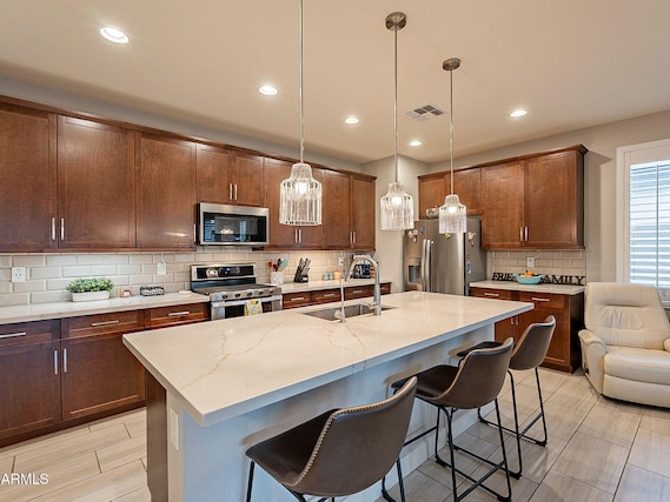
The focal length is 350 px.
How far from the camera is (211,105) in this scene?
10.9 ft

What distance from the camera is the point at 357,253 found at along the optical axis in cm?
542

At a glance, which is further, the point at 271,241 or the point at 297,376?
the point at 271,241

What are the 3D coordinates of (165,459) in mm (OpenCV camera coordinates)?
(-730, 899, 1504)

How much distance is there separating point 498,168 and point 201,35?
3.71 metres

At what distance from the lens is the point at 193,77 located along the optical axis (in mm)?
2773

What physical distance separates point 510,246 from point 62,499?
4659 millimetres

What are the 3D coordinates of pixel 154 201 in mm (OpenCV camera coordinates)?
(-1684, -463, 3268)

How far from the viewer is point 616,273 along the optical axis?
377 centimetres

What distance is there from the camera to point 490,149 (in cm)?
480

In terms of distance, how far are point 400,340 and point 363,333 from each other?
221 millimetres

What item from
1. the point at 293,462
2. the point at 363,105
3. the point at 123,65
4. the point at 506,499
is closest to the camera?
the point at 293,462

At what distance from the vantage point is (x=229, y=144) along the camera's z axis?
3.95 meters

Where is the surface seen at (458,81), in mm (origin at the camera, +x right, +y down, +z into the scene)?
(1028, -1406, 2853)

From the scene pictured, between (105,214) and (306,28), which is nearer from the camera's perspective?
(306,28)

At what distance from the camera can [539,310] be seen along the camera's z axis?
383cm

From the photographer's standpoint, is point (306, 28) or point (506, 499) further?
point (306, 28)

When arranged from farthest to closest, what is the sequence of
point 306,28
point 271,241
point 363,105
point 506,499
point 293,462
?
1. point 271,241
2. point 363,105
3. point 306,28
4. point 506,499
5. point 293,462

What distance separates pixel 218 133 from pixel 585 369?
467 cm

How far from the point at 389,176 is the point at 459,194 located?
3.41ft

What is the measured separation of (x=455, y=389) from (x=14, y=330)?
2.88m

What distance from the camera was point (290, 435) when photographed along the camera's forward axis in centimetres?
136

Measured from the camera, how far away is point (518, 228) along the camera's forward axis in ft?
14.0
